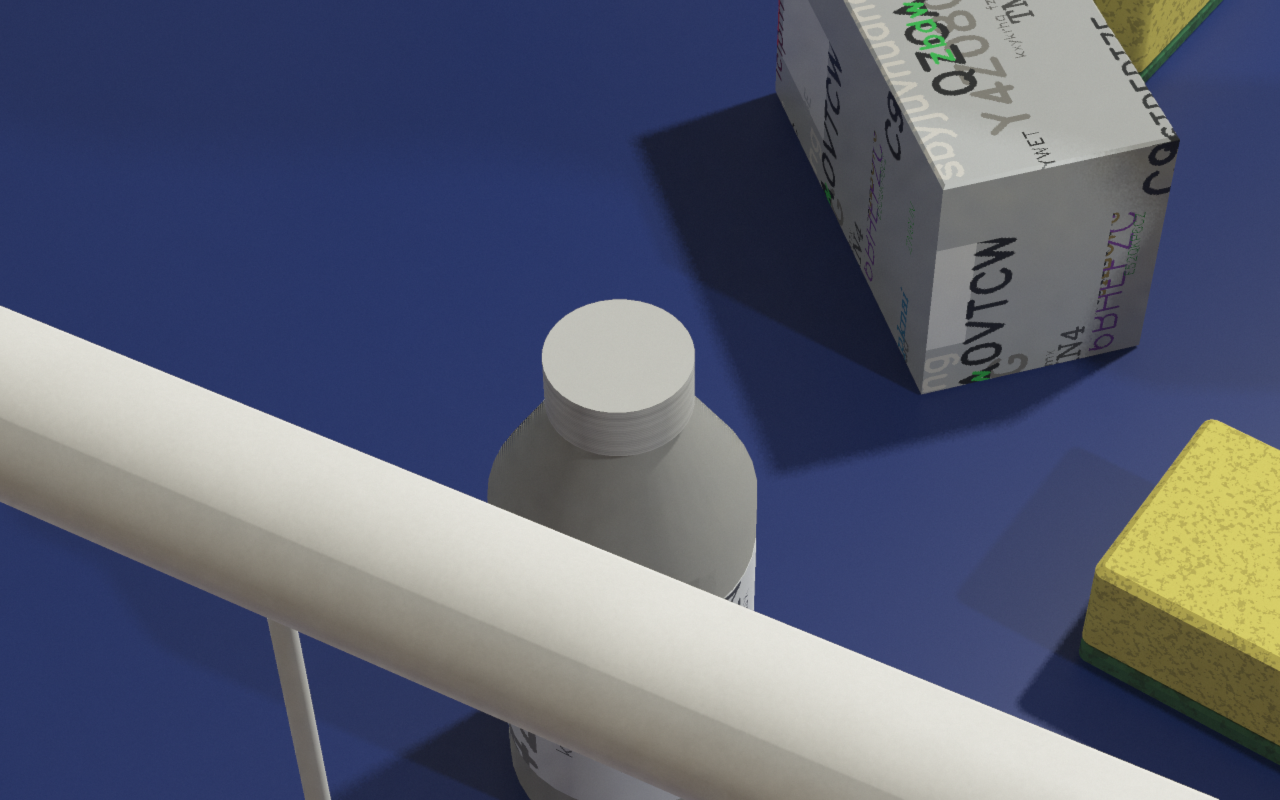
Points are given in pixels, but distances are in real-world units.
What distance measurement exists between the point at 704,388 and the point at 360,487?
1.118 ft

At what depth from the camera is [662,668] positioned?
31.3cm

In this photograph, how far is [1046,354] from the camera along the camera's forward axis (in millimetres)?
666

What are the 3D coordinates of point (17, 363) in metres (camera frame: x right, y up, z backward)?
(-0.086, 0.005, -0.347)

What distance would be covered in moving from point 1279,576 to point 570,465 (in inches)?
7.16

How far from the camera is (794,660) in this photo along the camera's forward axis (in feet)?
1.024

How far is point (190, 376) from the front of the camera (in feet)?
2.207

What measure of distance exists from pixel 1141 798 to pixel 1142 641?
0.969 ft

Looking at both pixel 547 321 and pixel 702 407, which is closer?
pixel 702 407

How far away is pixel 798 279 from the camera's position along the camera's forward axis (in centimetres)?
69.4

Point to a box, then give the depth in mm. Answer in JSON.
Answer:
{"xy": [983, 173], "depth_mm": 611}

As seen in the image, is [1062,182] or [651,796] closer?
[651,796]

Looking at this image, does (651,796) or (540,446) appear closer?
(540,446)

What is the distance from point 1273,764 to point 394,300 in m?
0.264

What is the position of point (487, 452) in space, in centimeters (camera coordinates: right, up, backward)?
(-4.0, -1.4, -65.4)

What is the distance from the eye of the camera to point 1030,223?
2.054 feet

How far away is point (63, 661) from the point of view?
24.09 inches

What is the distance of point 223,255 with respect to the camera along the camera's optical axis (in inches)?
27.66
